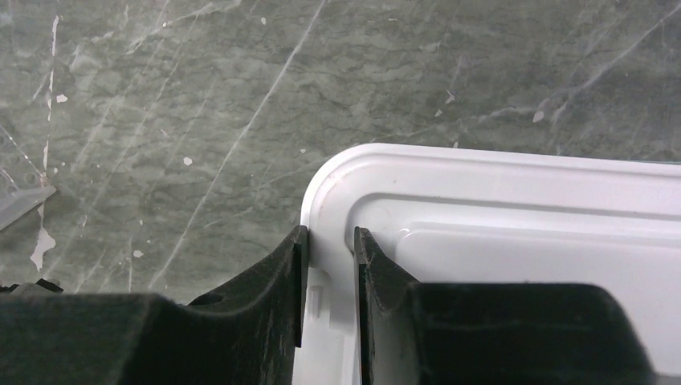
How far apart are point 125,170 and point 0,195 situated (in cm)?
10.7

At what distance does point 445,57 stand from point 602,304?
0.938ft

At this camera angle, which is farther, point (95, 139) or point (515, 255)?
point (95, 139)

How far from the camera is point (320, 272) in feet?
0.49

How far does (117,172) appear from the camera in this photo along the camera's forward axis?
293mm

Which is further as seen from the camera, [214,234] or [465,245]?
[214,234]

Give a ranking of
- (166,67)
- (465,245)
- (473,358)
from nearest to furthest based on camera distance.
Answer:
(473,358) < (465,245) < (166,67)

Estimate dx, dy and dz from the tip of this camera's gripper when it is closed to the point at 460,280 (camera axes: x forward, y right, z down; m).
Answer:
(0.002, 0.055, 0.020)

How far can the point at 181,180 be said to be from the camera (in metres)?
0.29

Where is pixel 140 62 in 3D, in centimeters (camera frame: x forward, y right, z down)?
(28.0, -16.7, -10.4)

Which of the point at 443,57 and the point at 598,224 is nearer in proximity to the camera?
the point at 598,224

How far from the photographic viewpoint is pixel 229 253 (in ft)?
1.00

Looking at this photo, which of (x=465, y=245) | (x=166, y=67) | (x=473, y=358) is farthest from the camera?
(x=166, y=67)

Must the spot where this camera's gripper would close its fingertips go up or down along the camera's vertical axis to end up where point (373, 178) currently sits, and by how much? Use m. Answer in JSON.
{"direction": "up", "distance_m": 0.024}

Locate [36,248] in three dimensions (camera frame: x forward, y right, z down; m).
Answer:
(0.301, -0.271, 0.050)

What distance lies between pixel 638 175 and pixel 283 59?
0.799ft

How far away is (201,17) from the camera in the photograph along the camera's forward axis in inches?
10.88

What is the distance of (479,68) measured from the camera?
11.34 inches

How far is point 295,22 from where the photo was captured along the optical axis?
279 mm

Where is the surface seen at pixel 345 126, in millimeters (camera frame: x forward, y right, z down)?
(292, -1, -54)

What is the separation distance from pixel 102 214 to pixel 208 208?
92 mm

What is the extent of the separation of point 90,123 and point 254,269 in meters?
0.28

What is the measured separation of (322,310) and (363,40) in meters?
0.22

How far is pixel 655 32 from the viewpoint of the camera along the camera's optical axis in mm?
287

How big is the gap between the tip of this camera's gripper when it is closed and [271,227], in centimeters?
16.6

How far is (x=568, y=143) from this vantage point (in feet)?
0.98

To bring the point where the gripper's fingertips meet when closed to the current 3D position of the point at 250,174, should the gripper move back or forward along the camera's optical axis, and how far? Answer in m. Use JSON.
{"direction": "forward", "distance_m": 0.147}
